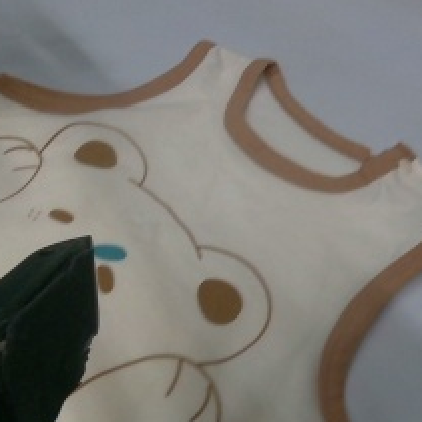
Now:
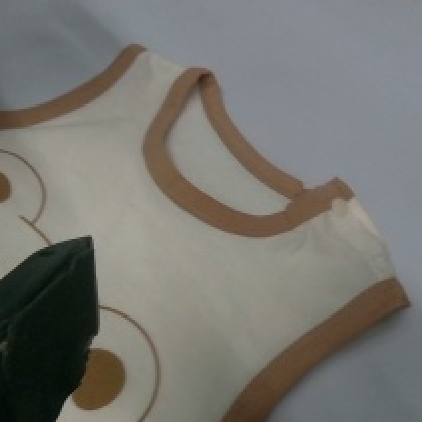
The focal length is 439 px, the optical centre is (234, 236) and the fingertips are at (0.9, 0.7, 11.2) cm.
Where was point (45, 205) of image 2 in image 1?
[147, 170]
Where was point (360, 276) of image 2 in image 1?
out of view
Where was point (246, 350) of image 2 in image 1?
[341, 279]
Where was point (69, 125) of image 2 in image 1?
[157, 106]
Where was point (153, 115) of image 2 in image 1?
[229, 98]
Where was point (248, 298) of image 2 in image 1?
[336, 240]
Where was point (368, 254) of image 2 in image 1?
out of view
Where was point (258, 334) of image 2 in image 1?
[349, 267]
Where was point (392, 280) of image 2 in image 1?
out of view
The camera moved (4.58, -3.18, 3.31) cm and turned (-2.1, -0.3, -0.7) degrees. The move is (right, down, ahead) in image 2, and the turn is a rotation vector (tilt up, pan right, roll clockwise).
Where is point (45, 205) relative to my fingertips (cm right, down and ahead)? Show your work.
In image 1: (147, 170)
Lens distortion: small
Without the rotation = (147, 170) rotated by (2.1, 0.3, 0.7) degrees = (150, 152)
Parallax in x = 150 - 45 = 105 px
Pixels from centre = 150 - 234 = -84 px
Depth = (focal length * move right - pixels from centre * move ahead) / parallax = (439 * 4.58 - (-84) * 3.31) / 105 = (2010.62 - (-278.04)) / 105 = 2288.66 / 105 = 21.8 cm
Right of the camera = (x - centre x) * depth / focal length = (45 - 234) * 21.8 / 439 = -9.4 cm
Down from the camera = (y - centre y) * depth / focal length = (205 - 236) * 21.8 / 439 = -1.5 cm
Offset = (right, down, depth) - fingertips = (-9.4, -1.5, 21.8) - (0.9, 0.7, 11.2) = (-10.3, -2.2, 10.6) cm
Between the fingers? no
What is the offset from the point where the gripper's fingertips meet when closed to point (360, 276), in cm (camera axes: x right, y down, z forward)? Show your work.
In image 1: out of view, so can't triangulate
Depth ≈ 18.9 cm
Right of the camera = (x - centre x) * depth / focal length = (360 - 234) * 18.9 / 439 = 5.4 cm
Down from the camera = (y - centre y) * depth / focal length = (276 - 236) * 18.9 / 439 = 1.7 cm
Offset = (right, down, depth) - fingertips = (5.4, 1.7, 18.9) - (0.9, 0.7, 11.2) = (4.5, 1.0, 7.7) cm
Between the fingers? no
